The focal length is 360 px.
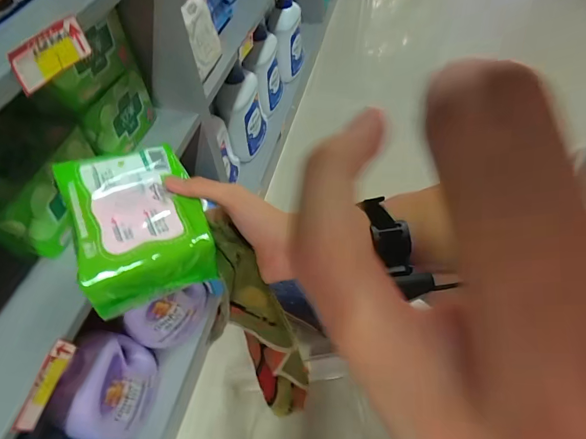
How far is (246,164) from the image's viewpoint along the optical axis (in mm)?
1124

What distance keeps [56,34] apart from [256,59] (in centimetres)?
81.0

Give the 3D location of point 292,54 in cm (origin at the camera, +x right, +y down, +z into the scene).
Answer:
(-0.1, -60.1, 128.8)

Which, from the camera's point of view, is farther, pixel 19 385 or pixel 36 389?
pixel 19 385

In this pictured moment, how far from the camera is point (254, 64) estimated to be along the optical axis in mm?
1062

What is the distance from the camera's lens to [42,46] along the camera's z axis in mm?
313

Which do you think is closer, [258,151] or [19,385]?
[19,385]

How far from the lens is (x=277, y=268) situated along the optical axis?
1.142 ft

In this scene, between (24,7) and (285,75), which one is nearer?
(24,7)

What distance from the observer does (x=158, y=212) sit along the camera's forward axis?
313 millimetres

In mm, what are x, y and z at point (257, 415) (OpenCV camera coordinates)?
(-80, 445, 819)

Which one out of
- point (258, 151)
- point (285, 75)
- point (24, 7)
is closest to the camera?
point (24, 7)

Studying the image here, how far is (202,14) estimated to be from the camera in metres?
0.609

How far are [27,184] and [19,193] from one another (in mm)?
13

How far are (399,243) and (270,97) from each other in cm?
96.9

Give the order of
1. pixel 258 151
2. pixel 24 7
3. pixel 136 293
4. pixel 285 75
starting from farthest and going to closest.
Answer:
pixel 285 75
pixel 258 151
pixel 24 7
pixel 136 293

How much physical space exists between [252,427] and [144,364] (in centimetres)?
28.7

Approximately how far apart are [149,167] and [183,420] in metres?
0.680

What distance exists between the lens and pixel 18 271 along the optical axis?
584 millimetres

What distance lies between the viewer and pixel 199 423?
79.6cm

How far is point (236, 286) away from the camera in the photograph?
0.360m

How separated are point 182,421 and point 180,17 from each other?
79.8cm

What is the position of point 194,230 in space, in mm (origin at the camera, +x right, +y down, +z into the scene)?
(-86, 9, 312)
